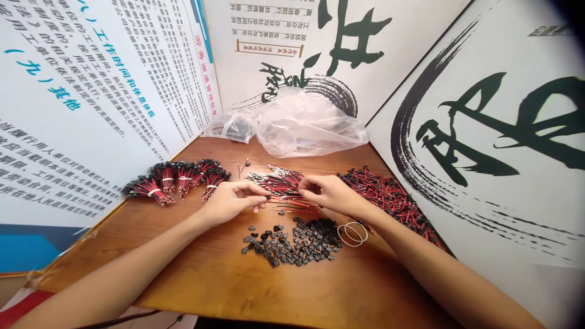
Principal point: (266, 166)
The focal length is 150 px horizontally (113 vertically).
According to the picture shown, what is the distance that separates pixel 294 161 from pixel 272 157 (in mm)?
66

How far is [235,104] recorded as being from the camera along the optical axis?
601mm

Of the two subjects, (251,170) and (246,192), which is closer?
(246,192)

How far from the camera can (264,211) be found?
31.1 centimetres

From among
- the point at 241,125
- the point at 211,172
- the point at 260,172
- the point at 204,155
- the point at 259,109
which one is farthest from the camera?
the point at 259,109

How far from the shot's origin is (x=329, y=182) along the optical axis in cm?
23.5

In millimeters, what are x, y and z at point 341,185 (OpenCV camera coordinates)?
(119, 41, 235)

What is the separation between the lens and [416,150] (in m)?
0.383

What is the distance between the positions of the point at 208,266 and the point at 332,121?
22.60 inches

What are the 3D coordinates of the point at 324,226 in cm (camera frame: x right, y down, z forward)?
(11.4, 15.6, 29.2)

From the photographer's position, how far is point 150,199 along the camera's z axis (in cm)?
32.3

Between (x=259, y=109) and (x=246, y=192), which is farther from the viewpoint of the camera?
(x=259, y=109)

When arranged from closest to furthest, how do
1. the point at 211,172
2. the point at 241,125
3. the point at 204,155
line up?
the point at 211,172, the point at 204,155, the point at 241,125

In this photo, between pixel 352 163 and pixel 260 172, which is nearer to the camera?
pixel 260 172

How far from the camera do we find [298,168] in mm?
419

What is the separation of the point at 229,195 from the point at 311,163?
0.294 meters

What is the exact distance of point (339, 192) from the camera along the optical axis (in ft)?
0.752

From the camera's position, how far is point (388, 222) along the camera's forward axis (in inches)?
8.42

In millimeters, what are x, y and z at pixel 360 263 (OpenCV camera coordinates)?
(160, 220, 252)

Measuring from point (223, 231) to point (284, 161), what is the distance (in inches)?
10.92

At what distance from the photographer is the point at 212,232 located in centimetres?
28.0

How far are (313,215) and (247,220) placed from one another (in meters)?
0.138

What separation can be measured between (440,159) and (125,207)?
0.682 meters
